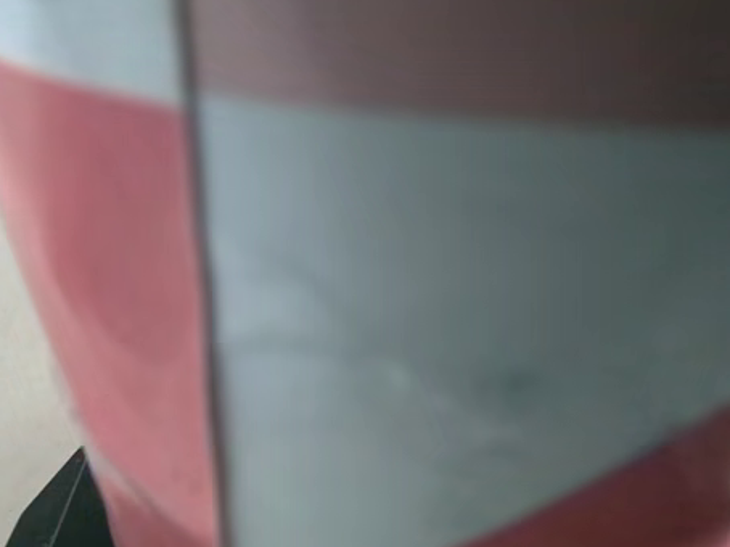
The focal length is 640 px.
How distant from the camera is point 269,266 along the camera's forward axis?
106 millimetres

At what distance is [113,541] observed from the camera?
0.068 meters

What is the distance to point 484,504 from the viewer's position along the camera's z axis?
88 mm

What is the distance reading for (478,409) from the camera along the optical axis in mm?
101

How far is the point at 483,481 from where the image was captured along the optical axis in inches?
3.63

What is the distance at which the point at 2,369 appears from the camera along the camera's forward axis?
0.108 m
